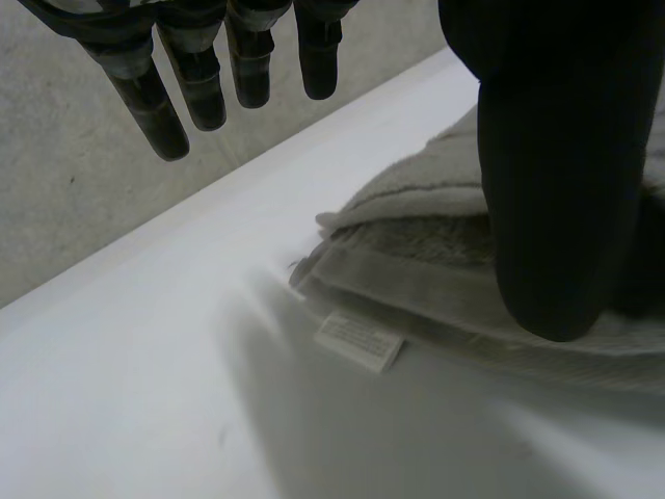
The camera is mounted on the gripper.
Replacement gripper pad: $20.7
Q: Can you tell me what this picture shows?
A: A dark robotic hand reaches over a folded, greyish piece of fabric with a small white tag, lying on a smooth white surface.
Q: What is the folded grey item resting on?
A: A smooth white surface
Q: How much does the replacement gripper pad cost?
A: The replacement gripper pad costs $20.7.
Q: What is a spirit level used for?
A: A spirit level is used to check whether a surface is perfectly horizontal or vertical.
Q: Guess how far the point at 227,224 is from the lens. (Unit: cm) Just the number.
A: 41.1
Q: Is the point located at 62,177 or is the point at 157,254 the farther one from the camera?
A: point located at 62,177
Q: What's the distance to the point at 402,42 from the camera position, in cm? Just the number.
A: 71.8
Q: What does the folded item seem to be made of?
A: Soft, fuzzy fabric
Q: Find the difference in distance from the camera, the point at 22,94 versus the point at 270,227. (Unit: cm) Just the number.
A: 16.1
